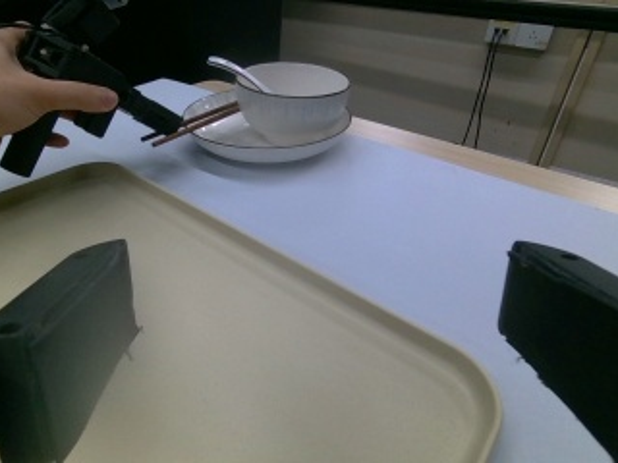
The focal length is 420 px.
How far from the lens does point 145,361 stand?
0.710ft

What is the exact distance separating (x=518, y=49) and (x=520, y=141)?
294mm

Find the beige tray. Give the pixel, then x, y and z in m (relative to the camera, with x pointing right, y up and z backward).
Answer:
[255, 338], at (-0.030, -0.060, -0.233)

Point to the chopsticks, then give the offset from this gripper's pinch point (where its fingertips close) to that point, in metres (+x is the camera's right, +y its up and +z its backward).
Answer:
[197, 120], offset (-0.111, 0.117, -0.299)

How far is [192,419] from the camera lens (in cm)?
19.2

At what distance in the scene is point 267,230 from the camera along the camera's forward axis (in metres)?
0.325

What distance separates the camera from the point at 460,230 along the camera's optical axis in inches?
13.28

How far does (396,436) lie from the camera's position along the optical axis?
0.192 metres

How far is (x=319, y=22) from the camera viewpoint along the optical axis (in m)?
1.676

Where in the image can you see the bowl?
(292, 95)

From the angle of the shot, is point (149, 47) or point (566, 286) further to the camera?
point (149, 47)

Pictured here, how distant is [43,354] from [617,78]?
5.115 feet

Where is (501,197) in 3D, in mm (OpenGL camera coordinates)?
(168, 30, -381)

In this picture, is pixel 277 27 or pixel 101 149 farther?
pixel 277 27

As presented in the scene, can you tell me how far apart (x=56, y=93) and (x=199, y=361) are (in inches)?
8.55

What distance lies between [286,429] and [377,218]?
19.5 cm

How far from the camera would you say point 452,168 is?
0.425 meters

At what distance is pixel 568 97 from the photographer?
4.350 ft

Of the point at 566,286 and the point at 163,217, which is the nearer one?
the point at 566,286

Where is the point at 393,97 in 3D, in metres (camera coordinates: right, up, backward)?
(0.320, 0.517, -1.641)
